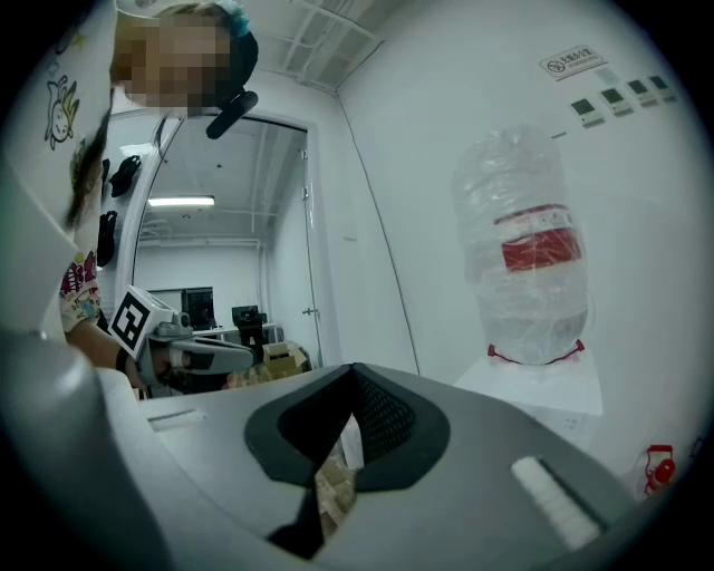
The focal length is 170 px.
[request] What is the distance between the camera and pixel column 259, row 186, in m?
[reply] 2.696 metres
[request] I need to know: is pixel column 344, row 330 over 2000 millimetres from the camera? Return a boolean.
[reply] false
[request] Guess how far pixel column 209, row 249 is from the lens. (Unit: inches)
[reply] 125.8 inches
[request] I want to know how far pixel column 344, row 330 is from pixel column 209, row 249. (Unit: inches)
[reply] 166.7 inches
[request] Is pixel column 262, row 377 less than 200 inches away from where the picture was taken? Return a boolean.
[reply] true
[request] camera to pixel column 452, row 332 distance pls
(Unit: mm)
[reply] 558 millimetres
